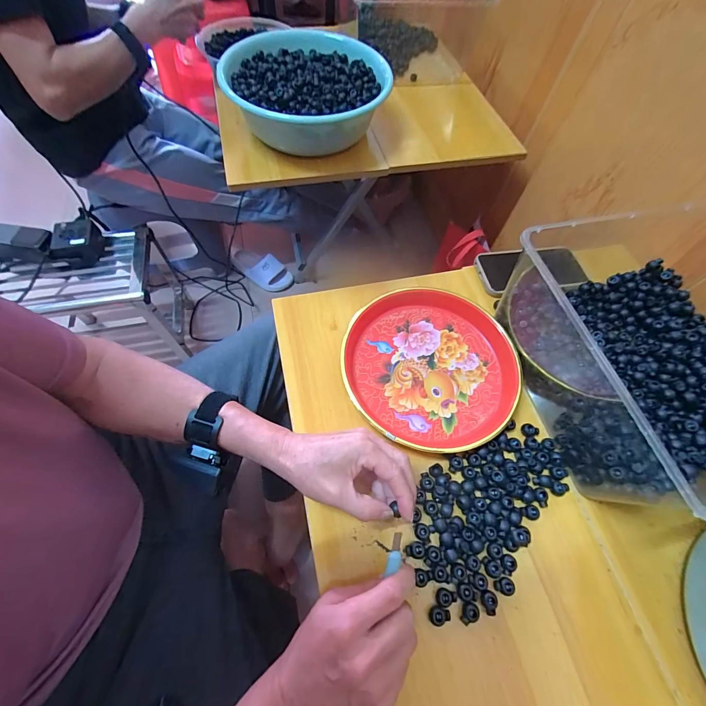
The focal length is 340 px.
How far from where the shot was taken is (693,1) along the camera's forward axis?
387 mm

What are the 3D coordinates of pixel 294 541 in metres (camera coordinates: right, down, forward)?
(-0.114, 0.363, 0.649)

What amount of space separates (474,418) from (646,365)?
22.4 cm

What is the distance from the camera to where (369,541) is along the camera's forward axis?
1.141 feet

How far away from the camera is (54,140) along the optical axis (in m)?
0.57

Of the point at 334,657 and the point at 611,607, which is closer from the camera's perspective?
the point at 334,657

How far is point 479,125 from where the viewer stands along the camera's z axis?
2.236ft

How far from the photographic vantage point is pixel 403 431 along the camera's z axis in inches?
15.64

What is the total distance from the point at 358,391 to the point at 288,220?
67.8 centimetres

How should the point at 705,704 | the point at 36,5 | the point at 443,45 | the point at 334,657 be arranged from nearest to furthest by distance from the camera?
the point at 334,657 → the point at 705,704 → the point at 36,5 → the point at 443,45

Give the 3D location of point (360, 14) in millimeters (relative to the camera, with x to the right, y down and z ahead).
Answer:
(15, -644, 639)

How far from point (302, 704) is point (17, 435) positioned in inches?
11.96

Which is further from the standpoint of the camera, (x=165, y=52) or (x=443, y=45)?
(x=165, y=52)

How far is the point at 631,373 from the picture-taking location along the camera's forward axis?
1.366 ft

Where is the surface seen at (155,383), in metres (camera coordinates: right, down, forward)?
(-0.197, 0.031, 0.335)

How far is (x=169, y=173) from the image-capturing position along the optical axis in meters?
0.70

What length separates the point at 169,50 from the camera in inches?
35.16

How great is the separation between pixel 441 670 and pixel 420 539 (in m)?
0.11

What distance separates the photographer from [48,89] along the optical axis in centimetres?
46.2

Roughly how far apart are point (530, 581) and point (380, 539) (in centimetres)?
15.4

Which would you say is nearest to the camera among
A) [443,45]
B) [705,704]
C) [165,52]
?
[705,704]

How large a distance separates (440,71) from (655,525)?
86.5cm

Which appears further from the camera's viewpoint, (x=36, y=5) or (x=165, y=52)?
(x=165, y=52)
